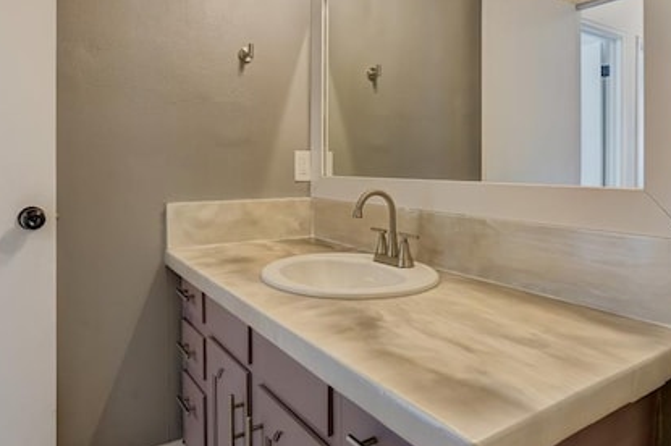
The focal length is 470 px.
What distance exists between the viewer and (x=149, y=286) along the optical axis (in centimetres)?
167

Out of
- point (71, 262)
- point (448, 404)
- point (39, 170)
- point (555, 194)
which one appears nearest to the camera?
point (448, 404)

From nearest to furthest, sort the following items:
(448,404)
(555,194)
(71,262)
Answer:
(448,404) → (555,194) → (71,262)

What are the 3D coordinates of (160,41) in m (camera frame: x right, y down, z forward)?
(-0.59, -0.62, 1.58)

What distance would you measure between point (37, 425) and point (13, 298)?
0.36m

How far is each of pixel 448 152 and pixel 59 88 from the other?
120 centimetres

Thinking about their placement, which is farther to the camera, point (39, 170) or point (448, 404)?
point (39, 170)

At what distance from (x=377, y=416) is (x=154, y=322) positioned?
1232 mm

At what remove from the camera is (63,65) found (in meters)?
1.45

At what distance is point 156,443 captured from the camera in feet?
5.68

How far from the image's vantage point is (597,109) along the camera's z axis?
0.96 m

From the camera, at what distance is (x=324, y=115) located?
1839 millimetres

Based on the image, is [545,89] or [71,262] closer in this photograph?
[545,89]

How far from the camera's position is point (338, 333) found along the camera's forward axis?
0.85 metres

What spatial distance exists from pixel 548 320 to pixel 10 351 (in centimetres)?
134

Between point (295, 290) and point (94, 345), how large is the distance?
89 centimetres

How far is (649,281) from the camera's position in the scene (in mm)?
859

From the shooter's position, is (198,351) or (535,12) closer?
(535,12)

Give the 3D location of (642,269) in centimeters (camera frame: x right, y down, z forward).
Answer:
(57, 8, 87)

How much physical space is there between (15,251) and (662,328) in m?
1.50

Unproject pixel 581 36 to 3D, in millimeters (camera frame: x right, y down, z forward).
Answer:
(541, -411, 978)

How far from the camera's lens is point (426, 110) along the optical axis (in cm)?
146

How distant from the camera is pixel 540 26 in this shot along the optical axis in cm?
108
